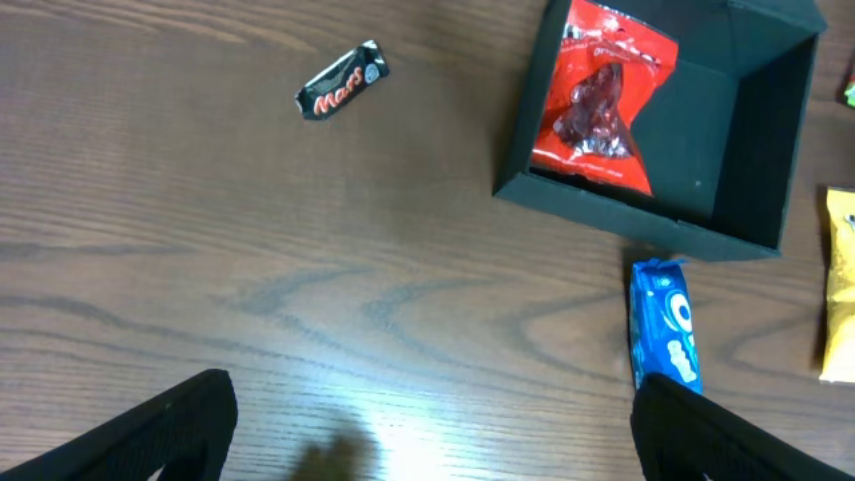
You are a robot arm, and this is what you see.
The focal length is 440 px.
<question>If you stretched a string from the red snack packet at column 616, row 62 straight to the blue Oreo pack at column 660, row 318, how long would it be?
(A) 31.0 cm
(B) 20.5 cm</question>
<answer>(B)</answer>
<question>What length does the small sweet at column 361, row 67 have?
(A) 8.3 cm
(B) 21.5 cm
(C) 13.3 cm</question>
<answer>(A)</answer>
